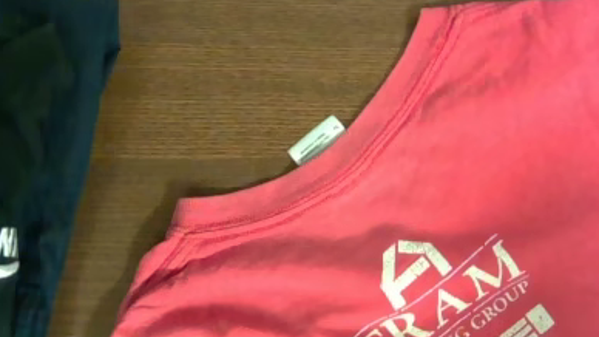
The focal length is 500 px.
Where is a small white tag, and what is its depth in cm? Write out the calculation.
Position in the image: (324, 133)
Opposite edges: (293, 160), (339, 122)
Span in the image = √((339 − 293)² + (160 − 122)²) = 60 px
Real span ≈ 3.3 cm
Depth = focal length × real span / span in the image = 500 × 3.3 / 60 = 27.5 cm
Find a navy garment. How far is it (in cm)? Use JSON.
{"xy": [81, 14], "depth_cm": 24.1}
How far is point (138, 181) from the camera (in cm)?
28.2
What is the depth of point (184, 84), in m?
0.284
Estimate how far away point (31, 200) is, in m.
0.250
